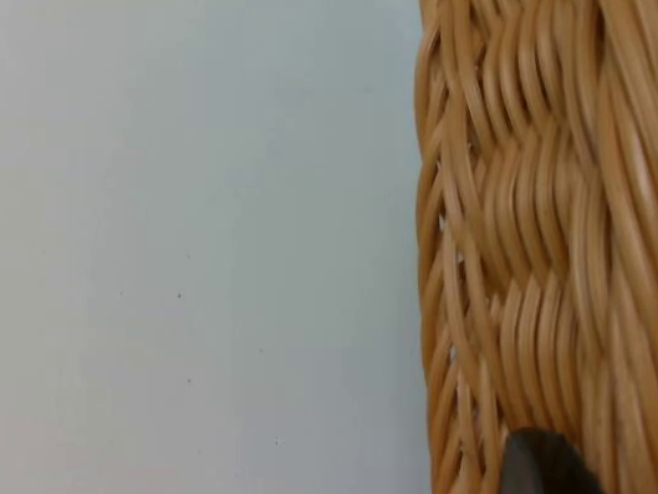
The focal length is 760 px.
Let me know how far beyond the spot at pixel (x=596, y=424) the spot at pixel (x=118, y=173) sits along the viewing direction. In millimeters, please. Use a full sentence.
The depth gap between the spot at pixel (x=596, y=424) and the farther spot at pixel (x=118, y=173) is 180 mm.
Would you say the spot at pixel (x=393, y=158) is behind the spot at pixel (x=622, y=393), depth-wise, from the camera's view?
yes
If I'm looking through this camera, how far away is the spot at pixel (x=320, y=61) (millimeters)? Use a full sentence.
The spot at pixel (x=320, y=61) sits 342 mm from the camera.
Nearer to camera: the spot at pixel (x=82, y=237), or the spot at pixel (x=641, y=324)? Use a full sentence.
For the spot at pixel (x=82, y=237) versus the spot at pixel (x=641, y=324), closer to the camera is the spot at pixel (x=641, y=324).
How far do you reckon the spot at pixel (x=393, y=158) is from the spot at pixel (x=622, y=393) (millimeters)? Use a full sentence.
The actual distance between the spot at pixel (x=393, y=158) and the spot at pixel (x=622, y=393) is close to 265 mm.
